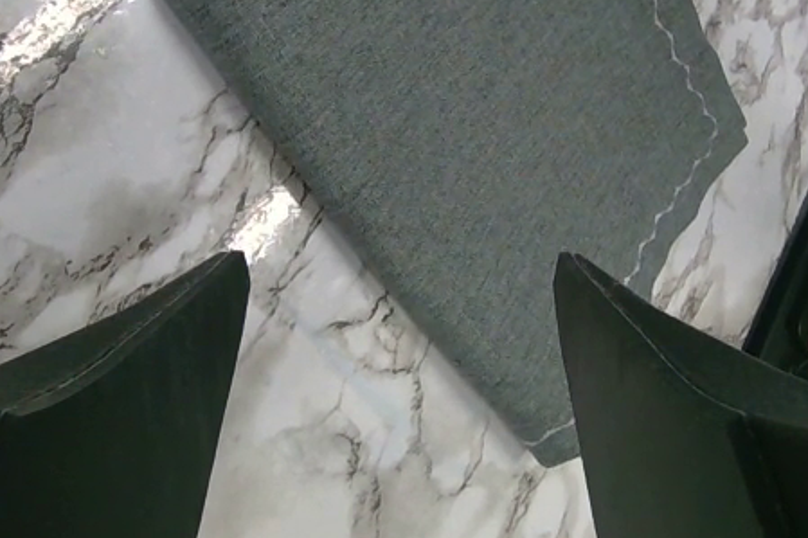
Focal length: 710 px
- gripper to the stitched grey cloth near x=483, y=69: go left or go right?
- Right.
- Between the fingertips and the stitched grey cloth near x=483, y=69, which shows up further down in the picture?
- In the picture, the fingertips appear further down.
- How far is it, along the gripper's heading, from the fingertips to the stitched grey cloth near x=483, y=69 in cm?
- Around 15.4 centimetres to go.
